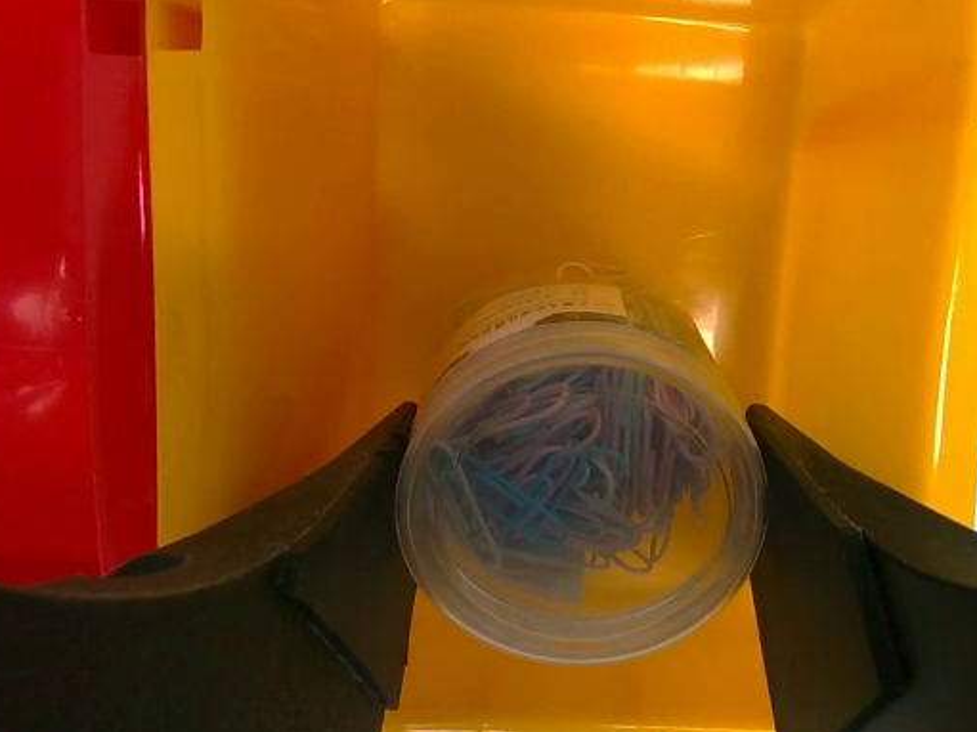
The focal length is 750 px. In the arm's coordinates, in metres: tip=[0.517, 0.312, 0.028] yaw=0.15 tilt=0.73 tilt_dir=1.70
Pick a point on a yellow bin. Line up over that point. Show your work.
Yellow bin: at (731, 71)
Spot straight below the gripper: (584, 423)
Error right in the picture: about 0.034 m
Error up in the picture: about 0.074 m
Picture right, in the arm's axes = (cos(yaw), sin(yaw)) = (cos(0.15), sin(0.15)) = (0.989, 0.149)
Picture up, in the arm's axes = (-sin(yaw), cos(yaw)) = (-0.149, 0.989)
Move = error right * picture right + error up * picture up = 0.034 * (0.989, 0.149) + 0.074 * (-0.149, 0.989) = (0.023, 0.078) m
Target = tip + move = (0.517, 0.312) + (0.023, 0.078) = (0.540, 0.390) m
Length of the move = sqrt(0.023^2 + 0.078^2) = 0.081 m
Already lined up (within 0.02 m)? 0.081 >= 0.02, so no
